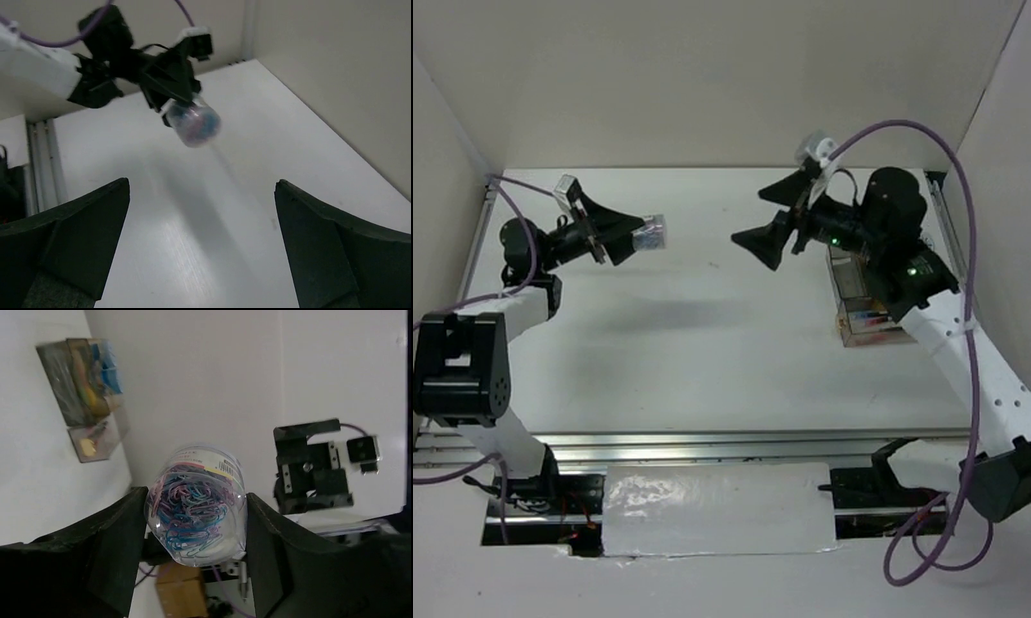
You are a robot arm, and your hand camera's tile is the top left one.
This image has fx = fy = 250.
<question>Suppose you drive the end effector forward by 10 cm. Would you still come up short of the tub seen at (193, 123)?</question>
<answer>Yep</answer>
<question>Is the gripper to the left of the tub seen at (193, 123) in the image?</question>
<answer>Nope</answer>
